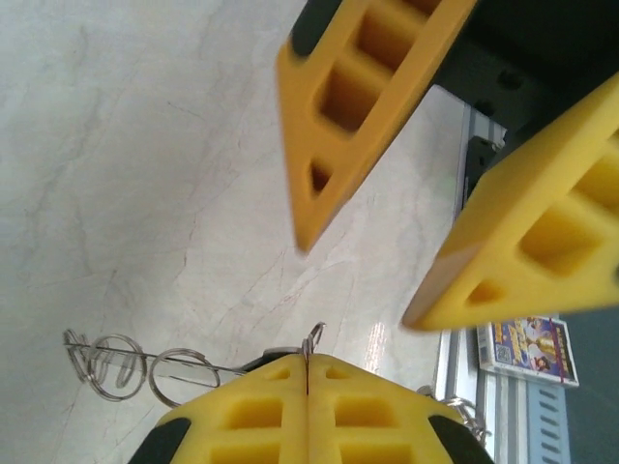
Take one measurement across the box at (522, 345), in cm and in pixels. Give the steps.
Real size ≈ 8.9 cm
Edge pixels: (478, 337), (571, 354)
Size in pixels = √((571 − 478)² + (354 − 337)²) = 95 px
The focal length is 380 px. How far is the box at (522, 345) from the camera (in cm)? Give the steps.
Depth = focal length × real size ÷ size in pixels = 380 × 8.9 ÷ 95 = 35.6 cm
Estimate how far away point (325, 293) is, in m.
0.335
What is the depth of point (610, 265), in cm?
6.2
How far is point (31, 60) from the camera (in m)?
0.371
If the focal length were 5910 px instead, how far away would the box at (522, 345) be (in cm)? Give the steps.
Depth = focal length × real size ÷ size in pixels = 5910 × 8.9 ÷ 95 = 553.7 cm
